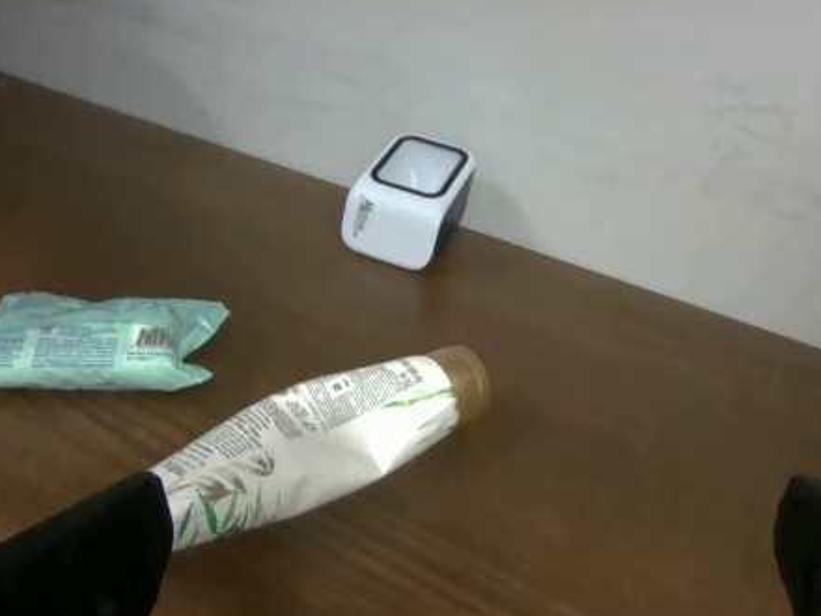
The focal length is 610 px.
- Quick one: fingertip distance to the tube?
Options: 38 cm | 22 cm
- 22 cm
